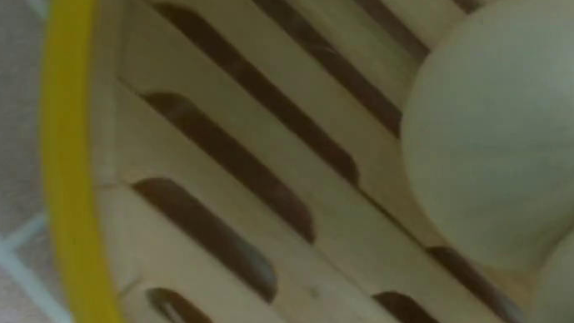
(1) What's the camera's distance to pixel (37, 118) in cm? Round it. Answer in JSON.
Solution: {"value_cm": 18}
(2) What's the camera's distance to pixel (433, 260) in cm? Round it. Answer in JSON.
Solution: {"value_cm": 15}
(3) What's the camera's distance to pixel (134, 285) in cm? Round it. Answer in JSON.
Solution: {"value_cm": 15}
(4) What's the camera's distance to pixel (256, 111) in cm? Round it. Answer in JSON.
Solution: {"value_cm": 15}
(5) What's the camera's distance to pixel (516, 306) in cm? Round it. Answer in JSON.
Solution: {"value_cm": 15}
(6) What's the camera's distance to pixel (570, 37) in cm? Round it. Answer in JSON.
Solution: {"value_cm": 13}
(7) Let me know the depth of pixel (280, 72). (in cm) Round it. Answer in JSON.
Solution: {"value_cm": 15}
